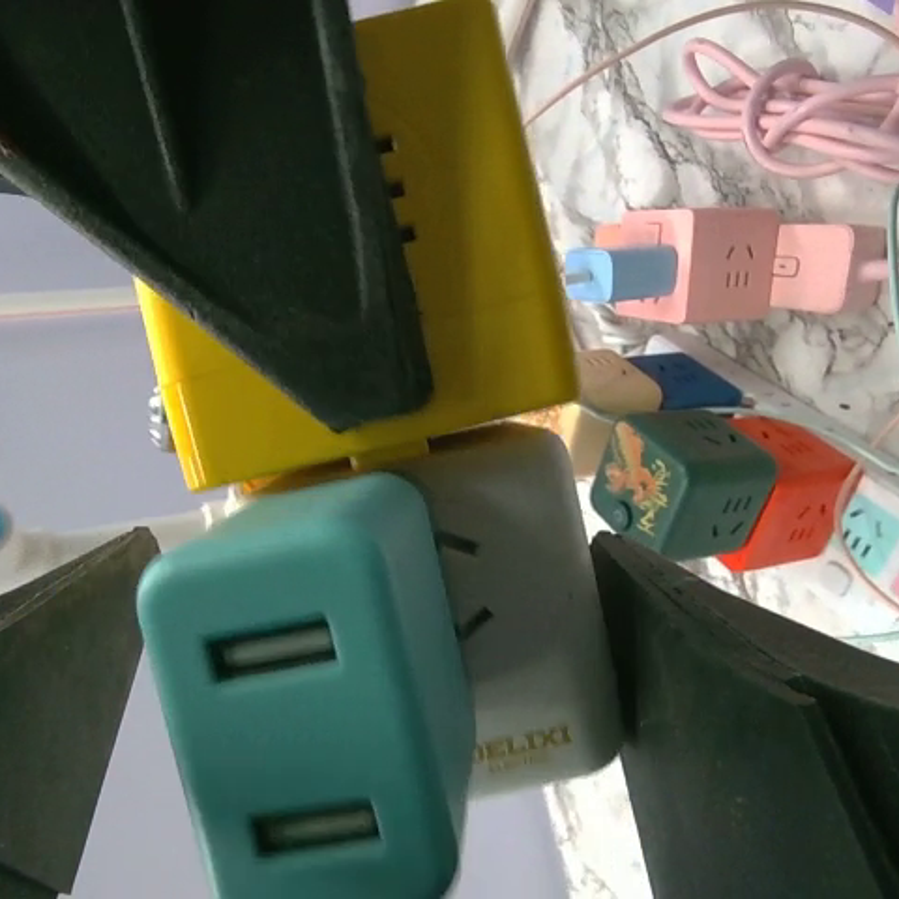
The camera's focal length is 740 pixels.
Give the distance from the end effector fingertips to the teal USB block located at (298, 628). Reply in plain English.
I'd put it at 8.0 centimetres.
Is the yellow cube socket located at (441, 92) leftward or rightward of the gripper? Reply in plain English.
The yellow cube socket located at (441, 92)? right.
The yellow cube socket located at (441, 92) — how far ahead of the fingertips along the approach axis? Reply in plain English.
Around 1.9 centimetres forward.
